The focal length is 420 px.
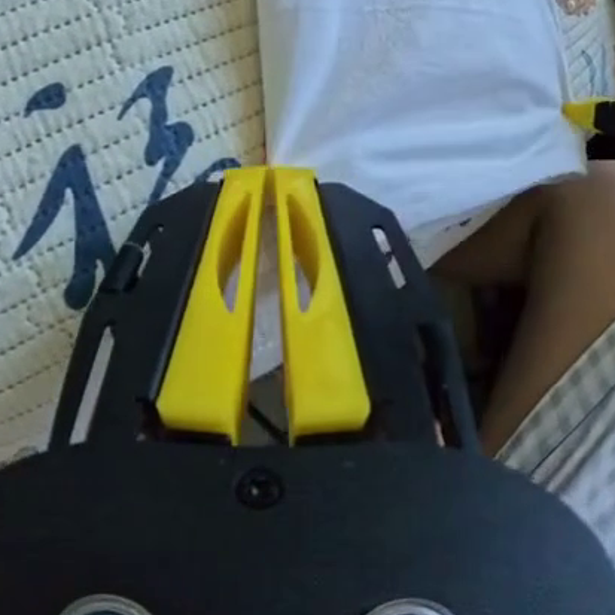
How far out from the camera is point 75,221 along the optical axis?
0.477 ft

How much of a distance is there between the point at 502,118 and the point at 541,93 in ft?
0.18

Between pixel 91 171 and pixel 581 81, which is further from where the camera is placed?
pixel 581 81

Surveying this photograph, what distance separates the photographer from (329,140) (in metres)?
0.19

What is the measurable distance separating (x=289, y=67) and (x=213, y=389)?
0.15 metres

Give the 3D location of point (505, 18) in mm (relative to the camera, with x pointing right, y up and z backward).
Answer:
(141, 180, -215)

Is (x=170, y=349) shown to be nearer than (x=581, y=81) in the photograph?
Yes

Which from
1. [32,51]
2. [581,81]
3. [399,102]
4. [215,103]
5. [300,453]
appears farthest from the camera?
[581,81]

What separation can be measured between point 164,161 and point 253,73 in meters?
0.06

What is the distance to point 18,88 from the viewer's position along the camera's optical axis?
4.73 inches

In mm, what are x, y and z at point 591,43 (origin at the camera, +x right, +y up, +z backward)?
(323, 252, -331)

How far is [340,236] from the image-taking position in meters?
0.10

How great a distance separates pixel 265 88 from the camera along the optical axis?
0.16 m

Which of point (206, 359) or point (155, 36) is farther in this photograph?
point (155, 36)

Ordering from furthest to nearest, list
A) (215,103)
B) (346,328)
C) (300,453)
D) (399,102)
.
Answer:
1. (399,102)
2. (215,103)
3. (346,328)
4. (300,453)

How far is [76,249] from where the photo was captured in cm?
14.8

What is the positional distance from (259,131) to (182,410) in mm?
143

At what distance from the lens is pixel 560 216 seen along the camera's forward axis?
0.33 m

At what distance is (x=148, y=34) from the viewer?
0.14 meters

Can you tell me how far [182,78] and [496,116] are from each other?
19.6 cm

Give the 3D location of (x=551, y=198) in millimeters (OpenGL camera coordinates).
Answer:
(228, 84, -344)

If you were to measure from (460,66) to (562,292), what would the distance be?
211mm

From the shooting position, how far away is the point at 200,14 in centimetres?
14.5
